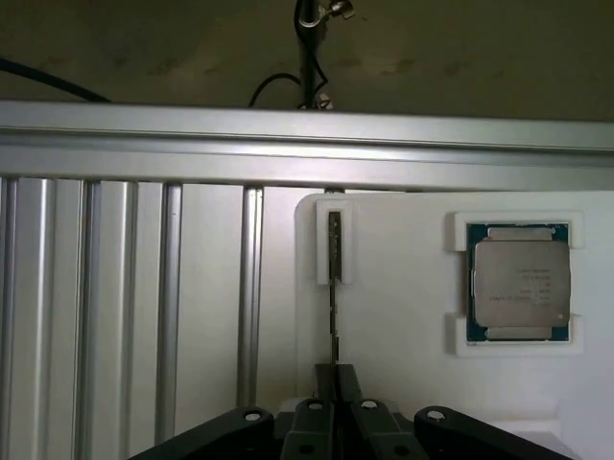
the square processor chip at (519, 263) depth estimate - 0.164 metres.
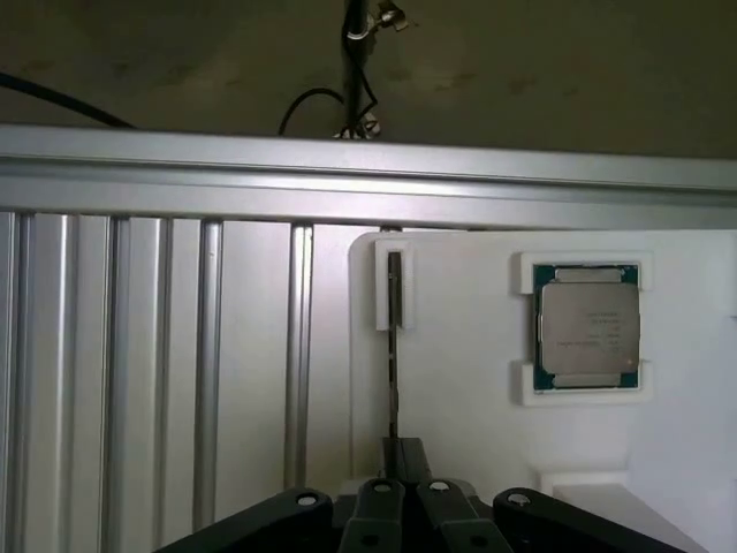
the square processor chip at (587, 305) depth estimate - 0.186 metres.
